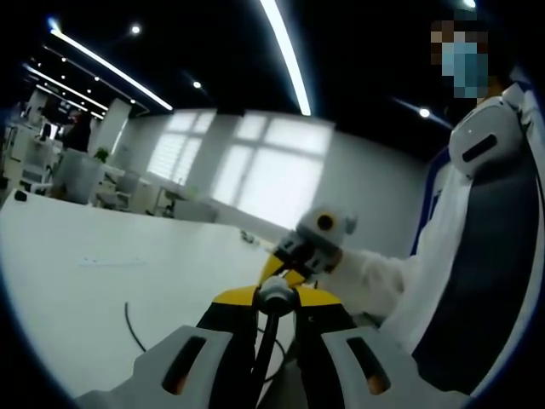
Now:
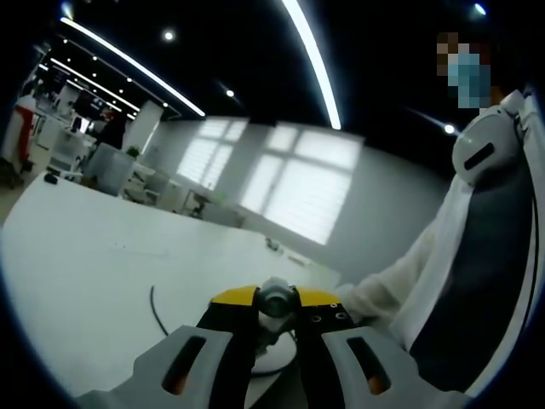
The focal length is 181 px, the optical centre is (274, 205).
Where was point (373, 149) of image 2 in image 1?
[344, 134]
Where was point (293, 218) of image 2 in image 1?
[266, 208]
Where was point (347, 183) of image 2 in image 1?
[318, 169]
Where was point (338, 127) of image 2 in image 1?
[308, 113]
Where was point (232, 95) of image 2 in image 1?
[199, 86]
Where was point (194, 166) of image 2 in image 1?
[164, 162]
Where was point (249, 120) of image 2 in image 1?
[216, 111]
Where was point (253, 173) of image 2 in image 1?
[223, 165]
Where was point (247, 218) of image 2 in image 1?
[220, 211]
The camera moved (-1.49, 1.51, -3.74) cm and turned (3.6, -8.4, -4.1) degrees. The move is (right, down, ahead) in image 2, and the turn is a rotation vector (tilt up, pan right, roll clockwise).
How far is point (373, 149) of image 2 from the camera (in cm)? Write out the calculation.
Same point in image 1: (344, 134)
Lens distortion: too large to triangulate
Depth by eye ≈ 229.1 cm
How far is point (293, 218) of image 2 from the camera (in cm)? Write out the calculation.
Same point in image 1: (266, 208)
Lens distortion: small
Without the rotation = (266, 208) rotated by (-3.6, 8.4, 4.1) degrees = (292, 220)
Disparity in y = 220 − 218 = 2 px, too small to triangulate
Depth by eye ≈ 256.8 cm
